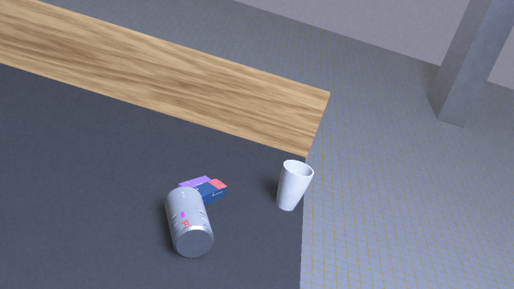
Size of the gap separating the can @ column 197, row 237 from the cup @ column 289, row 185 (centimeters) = 18.5 cm
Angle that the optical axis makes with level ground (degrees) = 25 deg
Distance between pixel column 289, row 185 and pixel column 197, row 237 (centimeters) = 27.2 cm
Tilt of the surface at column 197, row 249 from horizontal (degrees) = 90 deg
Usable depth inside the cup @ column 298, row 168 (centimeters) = 8.4 cm
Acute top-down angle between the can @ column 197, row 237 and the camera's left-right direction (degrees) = 75 deg
